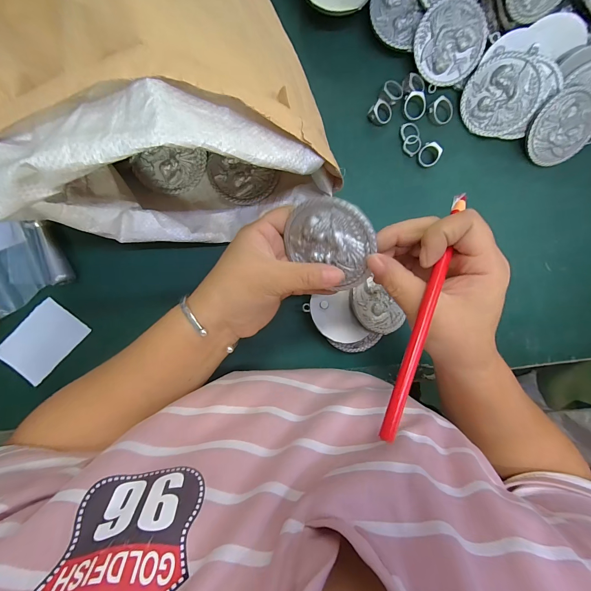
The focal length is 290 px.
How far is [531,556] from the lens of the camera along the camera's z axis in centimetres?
13.5

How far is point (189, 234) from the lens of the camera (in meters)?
0.28

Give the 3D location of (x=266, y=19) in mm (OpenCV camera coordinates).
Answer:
(-25, -239, 258)

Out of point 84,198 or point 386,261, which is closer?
point 386,261

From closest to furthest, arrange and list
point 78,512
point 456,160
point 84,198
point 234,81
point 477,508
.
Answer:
point 78,512 → point 477,508 → point 234,81 → point 84,198 → point 456,160

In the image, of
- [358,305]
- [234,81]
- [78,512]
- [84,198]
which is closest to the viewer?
[78,512]

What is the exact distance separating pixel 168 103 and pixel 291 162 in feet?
0.28

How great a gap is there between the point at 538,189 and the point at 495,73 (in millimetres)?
136

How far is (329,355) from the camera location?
13.00 inches

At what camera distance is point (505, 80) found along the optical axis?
0.31m

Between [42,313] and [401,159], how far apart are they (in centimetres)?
41.2

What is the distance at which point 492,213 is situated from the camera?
0.34m

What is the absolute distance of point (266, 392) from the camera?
231 mm

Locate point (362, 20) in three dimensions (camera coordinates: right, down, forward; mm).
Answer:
(72, -294, 318)

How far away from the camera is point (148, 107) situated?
0.513 ft

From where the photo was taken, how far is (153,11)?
175 mm

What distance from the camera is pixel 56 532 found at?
129mm

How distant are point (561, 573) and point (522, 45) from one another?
434 millimetres

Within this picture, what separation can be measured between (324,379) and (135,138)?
0.22m

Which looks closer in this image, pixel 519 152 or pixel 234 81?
pixel 234 81

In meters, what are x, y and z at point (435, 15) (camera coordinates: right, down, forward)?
(0.142, -0.284, 0.301)

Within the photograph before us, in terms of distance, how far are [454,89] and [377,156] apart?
0.12m

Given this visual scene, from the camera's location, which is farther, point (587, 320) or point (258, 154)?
point (587, 320)
